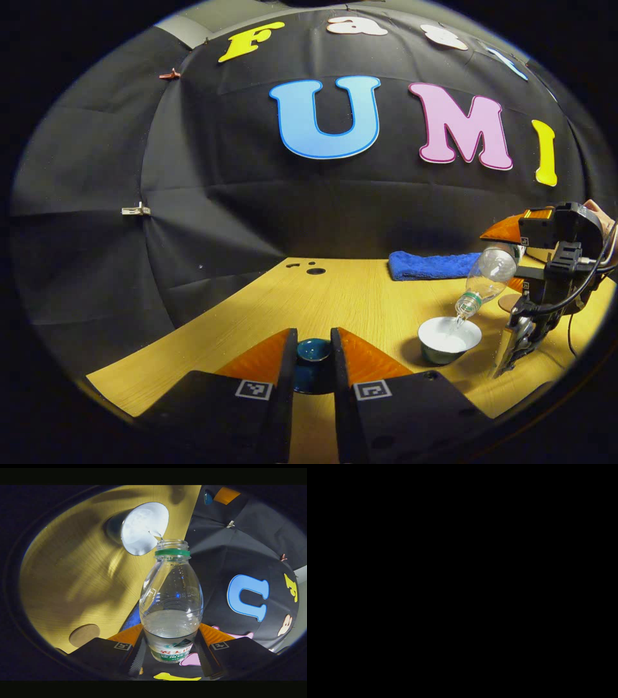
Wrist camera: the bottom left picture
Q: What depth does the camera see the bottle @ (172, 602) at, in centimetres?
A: 8.7 centimetres.
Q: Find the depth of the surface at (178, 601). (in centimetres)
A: Depth: 8.6 centimetres.
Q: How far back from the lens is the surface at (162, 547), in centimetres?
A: 9.8 centimetres, roughly.
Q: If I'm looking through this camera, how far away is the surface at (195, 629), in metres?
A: About 0.093 metres from the camera.
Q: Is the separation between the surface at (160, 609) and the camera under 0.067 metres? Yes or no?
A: No
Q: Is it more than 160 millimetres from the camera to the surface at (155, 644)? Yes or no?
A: No
